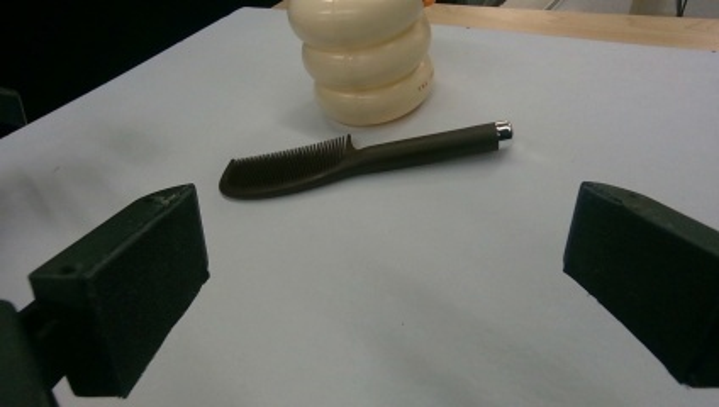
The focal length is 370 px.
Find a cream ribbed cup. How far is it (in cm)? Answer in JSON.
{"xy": [365, 63], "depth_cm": 25.8}
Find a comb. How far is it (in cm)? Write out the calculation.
Pixel: (356, 161)
Endpoints: (219, 186), (510, 124)
Size in the image = sqrt((510 - 219)**2 + (186 - 124)**2) = 298 px
Physical size ~ 21.5 cm
Distance from the camera = focal length * physical size / size in the image = 370 * 21.5 / 298 = 26.7 cm
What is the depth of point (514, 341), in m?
0.16
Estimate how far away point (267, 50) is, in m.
0.46
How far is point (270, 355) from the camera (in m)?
0.18
